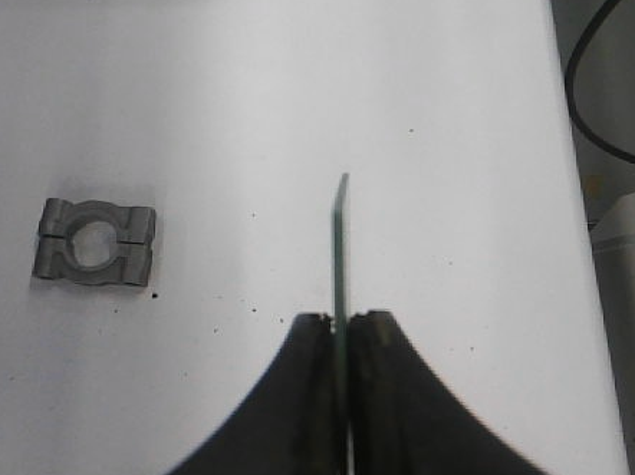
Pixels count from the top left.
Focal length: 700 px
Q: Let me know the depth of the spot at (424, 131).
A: Roughly 0.362 meters.
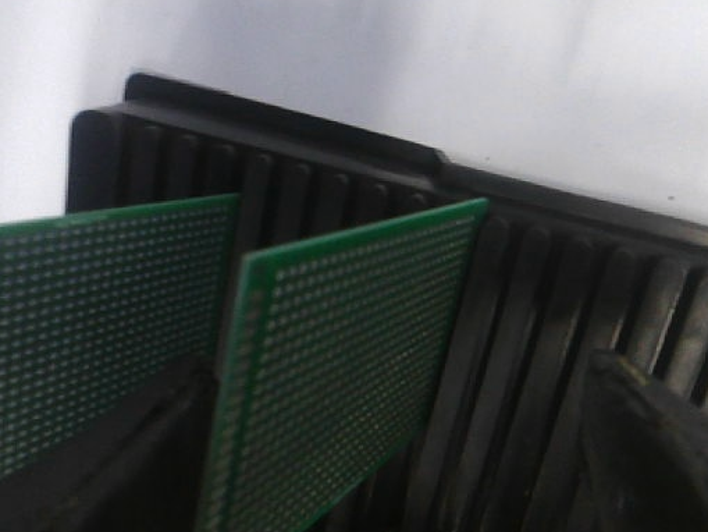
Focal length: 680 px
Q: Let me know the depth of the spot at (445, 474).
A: Roughly 0.170 meters.
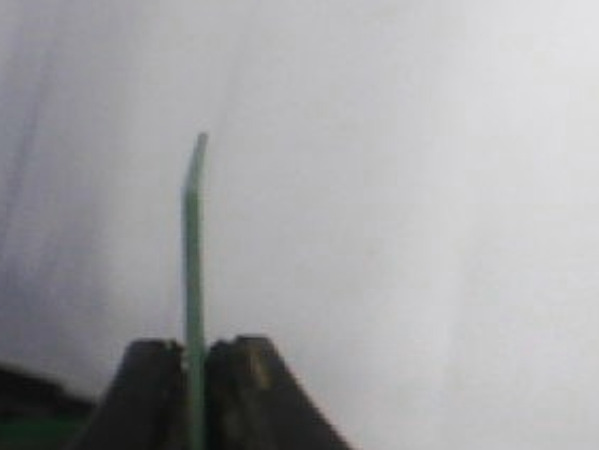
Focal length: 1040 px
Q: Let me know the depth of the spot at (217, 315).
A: Roughly 0.315 meters.
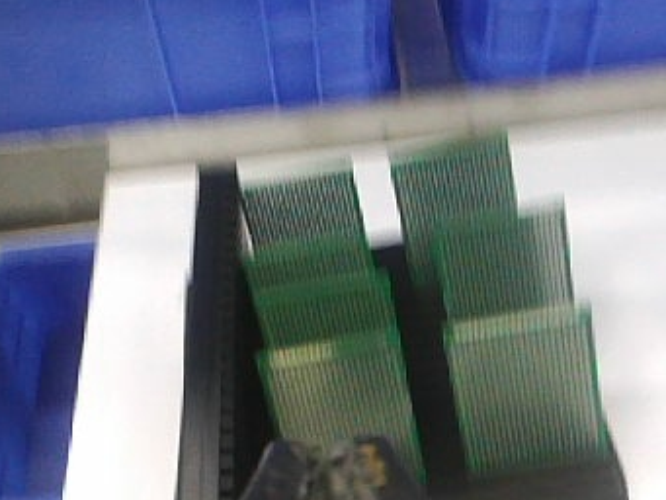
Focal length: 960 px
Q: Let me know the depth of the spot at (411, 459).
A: Roughly 0.412 meters.
